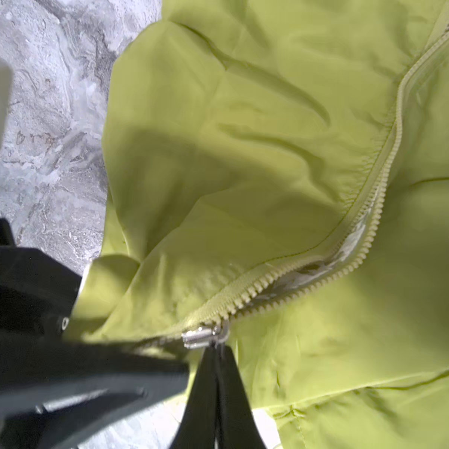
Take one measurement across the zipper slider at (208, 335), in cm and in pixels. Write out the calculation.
Actual span ≈ 1.9 cm
Endpoints: (183, 342), (229, 331)
Span in pixels = √((229 - 183)² + (342 - 331)²) = 47 px
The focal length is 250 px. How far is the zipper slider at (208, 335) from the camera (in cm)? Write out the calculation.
Distance = focal length · actual span / span in pixels = 250 · 1.9 / 47 = 10.1 cm
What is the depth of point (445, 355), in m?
0.16
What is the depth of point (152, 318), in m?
0.10
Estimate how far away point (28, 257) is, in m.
0.12
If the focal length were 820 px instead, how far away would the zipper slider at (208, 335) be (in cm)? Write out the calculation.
Distance = focal length · actual span / span in pixels = 820 · 1.9 / 47 = 33.1 cm
